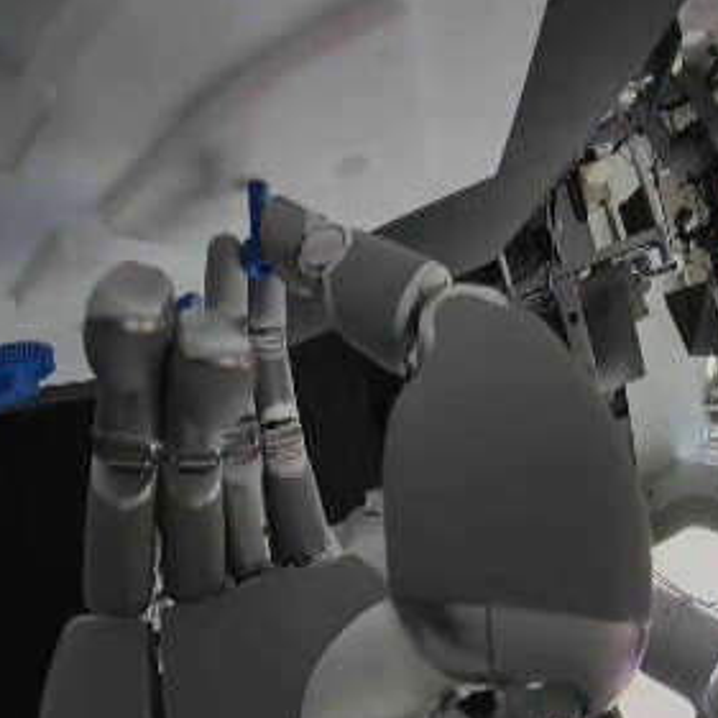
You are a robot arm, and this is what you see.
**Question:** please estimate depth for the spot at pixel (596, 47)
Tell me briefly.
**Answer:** The distance between the lens and the spot at pixel (596, 47) is 10.9 cm.

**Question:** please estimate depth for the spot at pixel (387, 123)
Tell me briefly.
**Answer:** The distance between the lens and the spot at pixel (387, 123) is 12.1 cm.

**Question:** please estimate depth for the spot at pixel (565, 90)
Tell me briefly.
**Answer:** The distance between the lens and the spot at pixel (565, 90) is 13.9 cm.

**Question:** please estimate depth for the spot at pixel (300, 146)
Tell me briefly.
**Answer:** The distance between the lens and the spot at pixel (300, 146) is 11.3 cm.

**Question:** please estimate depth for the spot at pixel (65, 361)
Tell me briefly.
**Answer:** The distance between the lens and the spot at pixel (65, 361) is 21.1 cm.

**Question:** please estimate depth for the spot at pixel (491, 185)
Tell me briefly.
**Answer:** The distance between the lens and the spot at pixel (491, 185) is 23.9 cm.

